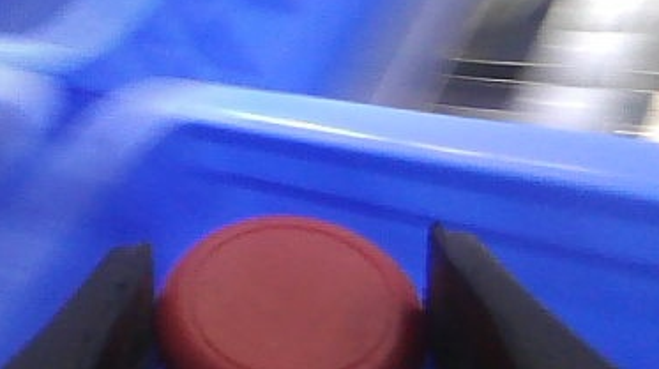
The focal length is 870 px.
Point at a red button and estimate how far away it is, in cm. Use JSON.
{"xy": [288, 322], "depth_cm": 10.1}
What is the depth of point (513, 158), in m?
0.204
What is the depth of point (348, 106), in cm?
24.0
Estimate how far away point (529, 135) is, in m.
0.208
